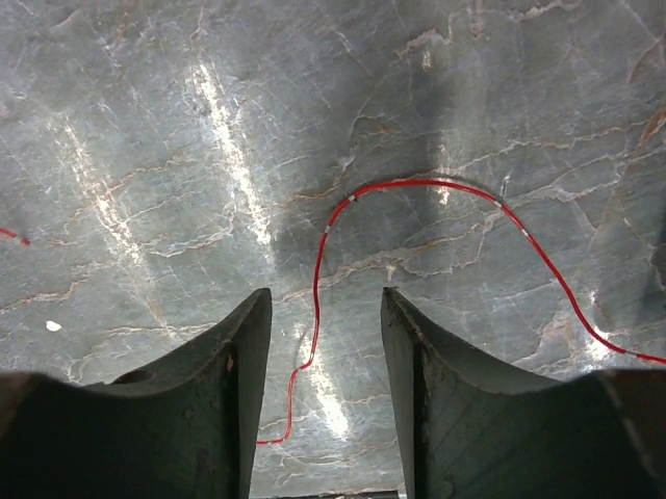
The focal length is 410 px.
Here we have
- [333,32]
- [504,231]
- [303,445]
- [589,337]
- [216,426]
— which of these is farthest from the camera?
[303,445]

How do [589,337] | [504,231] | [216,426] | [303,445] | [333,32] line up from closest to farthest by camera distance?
[216,426] < [333,32] < [504,231] < [589,337] < [303,445]

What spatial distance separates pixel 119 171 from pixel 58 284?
6.6cm

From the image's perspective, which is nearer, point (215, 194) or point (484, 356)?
point (484, 356)

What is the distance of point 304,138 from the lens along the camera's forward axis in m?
0.13

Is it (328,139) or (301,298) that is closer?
(328,139)

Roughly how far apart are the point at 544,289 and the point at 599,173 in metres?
0.05

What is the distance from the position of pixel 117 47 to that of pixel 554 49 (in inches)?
5.10

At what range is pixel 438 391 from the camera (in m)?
0.07

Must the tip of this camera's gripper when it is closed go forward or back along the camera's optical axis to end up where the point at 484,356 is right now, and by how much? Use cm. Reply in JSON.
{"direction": "back", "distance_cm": 6.3}

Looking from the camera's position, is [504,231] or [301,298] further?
[301,298]

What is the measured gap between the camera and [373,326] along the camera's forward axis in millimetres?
171

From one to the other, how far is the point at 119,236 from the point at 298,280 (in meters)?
0.07

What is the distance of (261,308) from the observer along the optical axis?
126mm

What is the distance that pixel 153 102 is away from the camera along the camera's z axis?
131 mm

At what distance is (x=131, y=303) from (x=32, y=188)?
0.06m

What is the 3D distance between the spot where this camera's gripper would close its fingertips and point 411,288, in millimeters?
35

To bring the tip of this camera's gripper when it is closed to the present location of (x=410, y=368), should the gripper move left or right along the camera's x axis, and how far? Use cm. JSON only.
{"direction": "right", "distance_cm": 2.1}

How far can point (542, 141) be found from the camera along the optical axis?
5.03 inches

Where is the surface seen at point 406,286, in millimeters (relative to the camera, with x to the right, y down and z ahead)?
(29, 14, 159)

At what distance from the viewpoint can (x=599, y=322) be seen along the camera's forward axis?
0.528 ft

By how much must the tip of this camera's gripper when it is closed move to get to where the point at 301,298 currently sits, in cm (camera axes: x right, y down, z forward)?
(-1.0, 0.2, 1.7)

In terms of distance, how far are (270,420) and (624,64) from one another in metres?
0.20

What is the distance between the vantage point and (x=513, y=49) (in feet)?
0.38

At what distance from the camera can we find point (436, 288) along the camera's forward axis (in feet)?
0.52

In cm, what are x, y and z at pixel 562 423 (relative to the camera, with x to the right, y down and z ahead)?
(2.3, 1.7, 4.0)

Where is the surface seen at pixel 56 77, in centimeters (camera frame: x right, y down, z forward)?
(-8.8, -5.6, 12.9)
